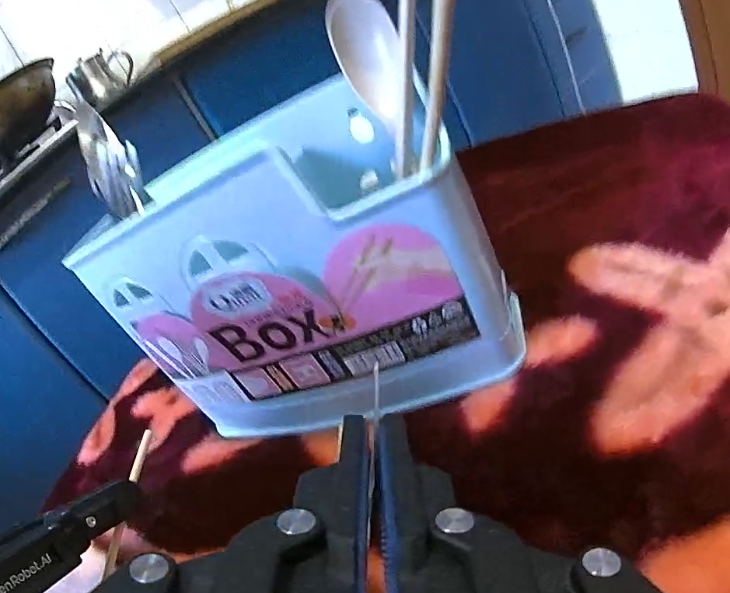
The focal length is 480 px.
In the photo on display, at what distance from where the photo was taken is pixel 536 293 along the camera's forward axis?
9.52 inches

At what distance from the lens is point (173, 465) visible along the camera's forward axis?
10.47 inches

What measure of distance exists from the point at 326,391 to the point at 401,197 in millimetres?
106

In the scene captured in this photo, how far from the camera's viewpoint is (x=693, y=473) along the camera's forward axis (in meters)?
0.124

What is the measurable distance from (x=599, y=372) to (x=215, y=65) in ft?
2.193

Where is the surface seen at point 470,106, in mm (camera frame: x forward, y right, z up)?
(943, 224, 405)

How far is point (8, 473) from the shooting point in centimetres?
55.4

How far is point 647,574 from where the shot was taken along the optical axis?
4.26 inches

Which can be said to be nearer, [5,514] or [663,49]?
[5,514]

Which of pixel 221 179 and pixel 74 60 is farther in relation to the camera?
pixel 74 60

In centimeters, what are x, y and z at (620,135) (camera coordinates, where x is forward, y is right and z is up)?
(32.4, 20.2, 12.9)

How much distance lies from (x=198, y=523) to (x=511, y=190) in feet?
0.987

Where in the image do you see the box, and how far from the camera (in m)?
[305,298], 0.191 m

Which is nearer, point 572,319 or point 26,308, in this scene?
point 572,319

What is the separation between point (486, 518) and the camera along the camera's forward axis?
7.9 cm

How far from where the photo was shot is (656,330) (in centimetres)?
18.2

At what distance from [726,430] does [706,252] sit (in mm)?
109

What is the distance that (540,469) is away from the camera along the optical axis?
0.526ft
